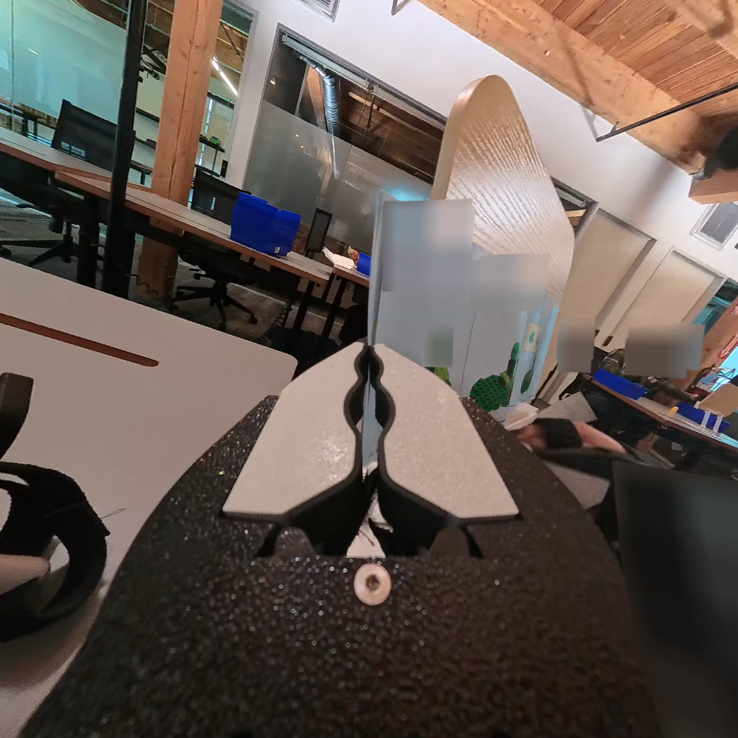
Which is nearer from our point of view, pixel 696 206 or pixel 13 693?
pixel 13 693

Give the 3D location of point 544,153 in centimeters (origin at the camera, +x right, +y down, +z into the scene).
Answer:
(189.0, -231.5, 332.7)

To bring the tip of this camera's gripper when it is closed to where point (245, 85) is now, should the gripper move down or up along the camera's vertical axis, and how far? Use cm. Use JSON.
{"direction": "up", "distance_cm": 266.4}

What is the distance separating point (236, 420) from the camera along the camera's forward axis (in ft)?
1.100

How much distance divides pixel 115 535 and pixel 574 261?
4.792m

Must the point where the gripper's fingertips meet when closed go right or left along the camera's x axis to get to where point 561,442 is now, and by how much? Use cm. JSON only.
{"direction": "right", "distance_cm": 13.9}

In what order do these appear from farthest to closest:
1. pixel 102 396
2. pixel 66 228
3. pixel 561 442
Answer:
pixel 66 228 → pixel 102 396 → pixel 561 442

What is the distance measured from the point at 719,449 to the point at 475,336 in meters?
3.285

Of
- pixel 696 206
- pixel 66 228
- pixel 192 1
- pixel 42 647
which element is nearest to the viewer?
pixel 42 647

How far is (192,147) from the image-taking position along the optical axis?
6.738 feet

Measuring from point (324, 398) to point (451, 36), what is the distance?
4.228m

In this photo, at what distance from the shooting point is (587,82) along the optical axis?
9.948ft

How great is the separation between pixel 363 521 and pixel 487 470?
26.7cm

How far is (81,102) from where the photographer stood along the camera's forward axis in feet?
9.673

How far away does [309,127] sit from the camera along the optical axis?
312.7 cm

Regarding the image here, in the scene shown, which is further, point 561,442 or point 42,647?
point 561,442

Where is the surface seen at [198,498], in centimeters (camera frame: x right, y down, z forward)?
(-3.6, 2.8, 6.6)

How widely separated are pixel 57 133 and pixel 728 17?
4.440m

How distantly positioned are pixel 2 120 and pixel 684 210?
7227 mm

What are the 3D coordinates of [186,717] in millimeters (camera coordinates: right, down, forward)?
(-22, 42, 37)

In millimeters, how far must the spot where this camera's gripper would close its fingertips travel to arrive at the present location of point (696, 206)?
5536

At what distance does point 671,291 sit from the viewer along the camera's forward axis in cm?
406.8

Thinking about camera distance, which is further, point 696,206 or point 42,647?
point 696,206

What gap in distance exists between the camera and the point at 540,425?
0.241 metres

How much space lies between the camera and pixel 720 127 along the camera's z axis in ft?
10.500

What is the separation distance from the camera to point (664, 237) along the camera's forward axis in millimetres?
3767

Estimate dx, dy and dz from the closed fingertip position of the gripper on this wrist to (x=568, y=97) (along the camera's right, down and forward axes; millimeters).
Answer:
(2018, -2736, 2986)
